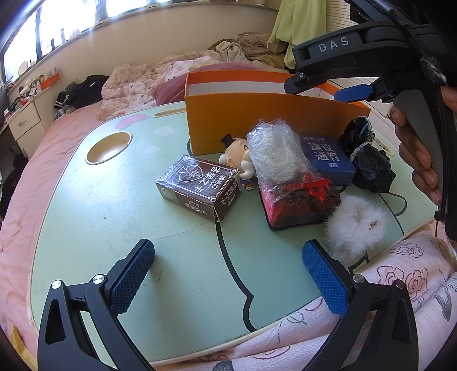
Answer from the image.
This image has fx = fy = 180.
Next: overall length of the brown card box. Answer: 2.3 in
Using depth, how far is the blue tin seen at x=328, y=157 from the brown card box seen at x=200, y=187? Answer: 4.8 in
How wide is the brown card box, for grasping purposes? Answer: 1.6 in
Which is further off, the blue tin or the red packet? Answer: the blue tin
